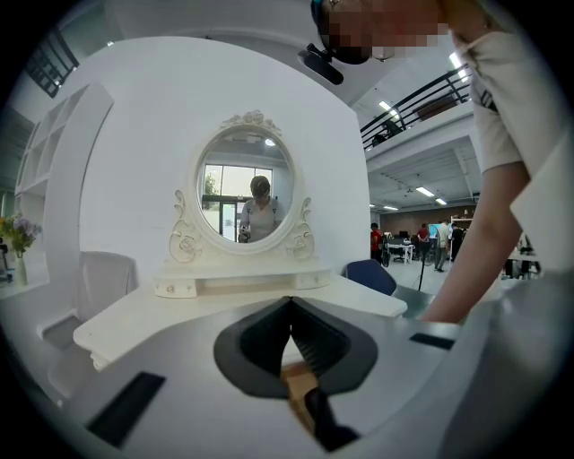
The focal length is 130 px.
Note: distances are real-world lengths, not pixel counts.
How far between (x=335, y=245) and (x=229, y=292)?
581mm

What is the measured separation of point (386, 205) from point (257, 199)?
5430 millimetres

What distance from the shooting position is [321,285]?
57.3 cm

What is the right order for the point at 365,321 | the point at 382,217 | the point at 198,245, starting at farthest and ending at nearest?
the point at 382,217, the point at 198,245, the point at 365,321

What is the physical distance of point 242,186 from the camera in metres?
0.589

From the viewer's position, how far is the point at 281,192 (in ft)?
2.118

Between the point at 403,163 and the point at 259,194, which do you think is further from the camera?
the point at 403,163

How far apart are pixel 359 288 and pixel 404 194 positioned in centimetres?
494.8

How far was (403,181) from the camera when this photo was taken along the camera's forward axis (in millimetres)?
2971

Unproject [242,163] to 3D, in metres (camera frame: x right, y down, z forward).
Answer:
(-0.214, -0.309, 0.583)

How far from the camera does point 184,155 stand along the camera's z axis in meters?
0.461

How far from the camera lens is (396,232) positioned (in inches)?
182.03

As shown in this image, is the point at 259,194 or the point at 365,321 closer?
the point at 365,321

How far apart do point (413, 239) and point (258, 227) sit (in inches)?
241.81

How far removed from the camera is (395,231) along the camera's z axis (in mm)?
4650

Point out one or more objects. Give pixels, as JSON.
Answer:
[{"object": "oval mirror", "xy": [246, 190]}]

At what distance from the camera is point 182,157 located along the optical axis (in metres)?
0.459

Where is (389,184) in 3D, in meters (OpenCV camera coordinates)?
(2.927, -1.298, 3.266)
